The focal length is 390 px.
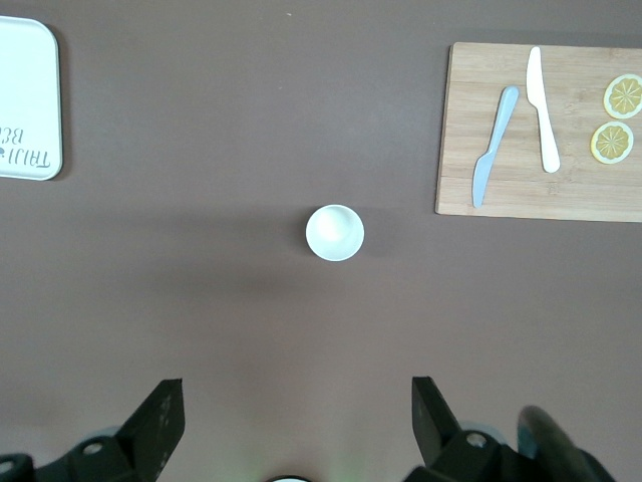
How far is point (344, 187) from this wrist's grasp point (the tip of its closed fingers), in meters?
0.448

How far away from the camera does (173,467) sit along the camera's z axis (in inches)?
26.75

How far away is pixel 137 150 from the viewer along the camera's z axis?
577 mm

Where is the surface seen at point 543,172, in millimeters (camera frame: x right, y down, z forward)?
(326, -104, 572)

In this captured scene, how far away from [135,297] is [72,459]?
0.573 meters

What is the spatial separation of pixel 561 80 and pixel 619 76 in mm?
82

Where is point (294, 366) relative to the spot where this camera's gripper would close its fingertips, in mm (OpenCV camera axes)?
(-37, 144, 477)

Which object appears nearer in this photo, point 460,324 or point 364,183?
point 364,183

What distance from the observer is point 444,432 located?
0.113 m

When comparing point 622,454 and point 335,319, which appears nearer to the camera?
point 335,319

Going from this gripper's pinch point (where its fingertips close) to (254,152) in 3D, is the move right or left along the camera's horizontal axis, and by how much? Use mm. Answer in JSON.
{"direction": "left", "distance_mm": 92}

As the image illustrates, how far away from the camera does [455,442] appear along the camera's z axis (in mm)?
105

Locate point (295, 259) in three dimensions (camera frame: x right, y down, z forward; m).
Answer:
(-0.044, 0.026, 0.607)

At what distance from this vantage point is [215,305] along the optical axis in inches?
24.49

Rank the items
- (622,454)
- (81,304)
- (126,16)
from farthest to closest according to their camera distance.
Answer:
1. (622,454)
2. (81,304)
3. (126,16)

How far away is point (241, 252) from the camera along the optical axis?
0.606m

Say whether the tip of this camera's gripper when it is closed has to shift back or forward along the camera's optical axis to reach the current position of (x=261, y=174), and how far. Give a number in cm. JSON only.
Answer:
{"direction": "forward", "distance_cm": 41.9}

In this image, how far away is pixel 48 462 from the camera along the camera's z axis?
0.680 metres

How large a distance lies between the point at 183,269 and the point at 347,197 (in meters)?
0.282

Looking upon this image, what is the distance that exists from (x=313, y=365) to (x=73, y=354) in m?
0.400

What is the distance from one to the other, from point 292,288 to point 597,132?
1.670ft

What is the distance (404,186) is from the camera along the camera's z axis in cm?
58.5

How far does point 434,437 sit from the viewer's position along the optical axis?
4.60 inches

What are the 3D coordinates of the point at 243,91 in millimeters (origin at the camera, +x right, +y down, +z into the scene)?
(-116, -218, 560)

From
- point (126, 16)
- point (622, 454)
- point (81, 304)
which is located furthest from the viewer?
point (622, 454)

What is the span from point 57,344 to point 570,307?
0.840m

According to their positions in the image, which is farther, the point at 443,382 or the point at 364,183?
the point at 443,382
